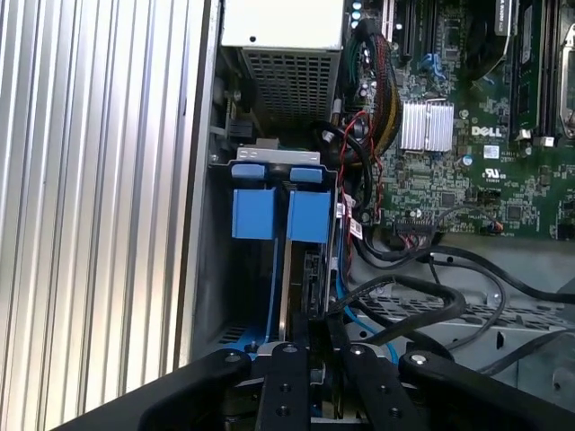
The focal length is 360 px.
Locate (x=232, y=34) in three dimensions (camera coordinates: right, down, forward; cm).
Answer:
(-2.8, -9.6, 18.3)

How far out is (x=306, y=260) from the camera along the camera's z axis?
18.9 centimetres

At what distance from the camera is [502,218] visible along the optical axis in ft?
1.03

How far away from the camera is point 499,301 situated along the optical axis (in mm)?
314

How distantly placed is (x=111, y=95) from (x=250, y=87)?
0.21 m

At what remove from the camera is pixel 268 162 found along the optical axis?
189mm

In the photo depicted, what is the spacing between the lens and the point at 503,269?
315mm

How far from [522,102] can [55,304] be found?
0.47m

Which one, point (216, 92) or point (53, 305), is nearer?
point (216, 92)

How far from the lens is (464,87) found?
0.32m

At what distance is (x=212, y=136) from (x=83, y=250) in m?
0.24

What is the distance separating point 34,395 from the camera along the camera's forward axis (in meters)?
0.34

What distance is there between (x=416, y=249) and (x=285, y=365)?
244 mm

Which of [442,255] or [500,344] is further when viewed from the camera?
[442,255]

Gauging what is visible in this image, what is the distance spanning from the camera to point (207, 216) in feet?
0.62

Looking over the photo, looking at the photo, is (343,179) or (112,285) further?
(112,285)

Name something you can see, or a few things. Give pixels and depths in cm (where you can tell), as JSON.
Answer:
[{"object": "black wire", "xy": [387, 280]}, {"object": "disk", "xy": [307, 217], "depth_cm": 18.5}]

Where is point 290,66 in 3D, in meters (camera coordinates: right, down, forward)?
(0.002, -0.087, 0.200)
